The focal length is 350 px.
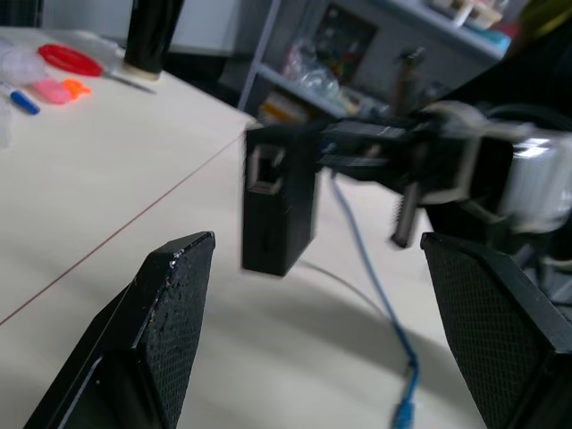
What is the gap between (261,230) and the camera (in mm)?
131

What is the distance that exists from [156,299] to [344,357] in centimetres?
25.0

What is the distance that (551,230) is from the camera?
0.588ft

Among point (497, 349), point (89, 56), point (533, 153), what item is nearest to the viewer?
point (497, 349)

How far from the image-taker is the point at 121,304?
65 mm

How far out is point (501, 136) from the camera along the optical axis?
16.1 centimetres

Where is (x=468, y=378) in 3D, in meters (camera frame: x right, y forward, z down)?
(0.040, 0.077, 0.036)

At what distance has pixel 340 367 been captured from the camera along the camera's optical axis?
0.273 meters

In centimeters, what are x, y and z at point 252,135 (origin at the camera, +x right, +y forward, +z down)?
(-1.2, 12.2, -2.8)

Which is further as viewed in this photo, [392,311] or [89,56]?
[89,56]

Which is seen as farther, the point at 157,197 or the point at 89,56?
the point at 89,56

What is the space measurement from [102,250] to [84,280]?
0.033m

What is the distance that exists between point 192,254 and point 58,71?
55.5 cm

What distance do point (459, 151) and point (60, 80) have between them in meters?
0.525

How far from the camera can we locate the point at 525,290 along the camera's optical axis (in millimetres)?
66

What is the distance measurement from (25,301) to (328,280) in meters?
0.252

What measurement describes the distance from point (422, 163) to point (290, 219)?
0.091 meters

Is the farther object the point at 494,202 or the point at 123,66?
the point at 123,66

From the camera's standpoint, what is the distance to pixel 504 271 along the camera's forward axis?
0.231 ft

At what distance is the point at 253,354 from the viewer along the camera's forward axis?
0.248m

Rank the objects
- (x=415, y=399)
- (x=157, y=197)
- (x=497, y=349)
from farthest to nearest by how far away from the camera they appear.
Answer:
(x=157, y=197) → (x=415, y=399) → (x=497, y=349)

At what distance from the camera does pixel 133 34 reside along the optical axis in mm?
600

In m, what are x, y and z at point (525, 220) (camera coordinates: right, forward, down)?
(0.113, 0.164, 0.002)
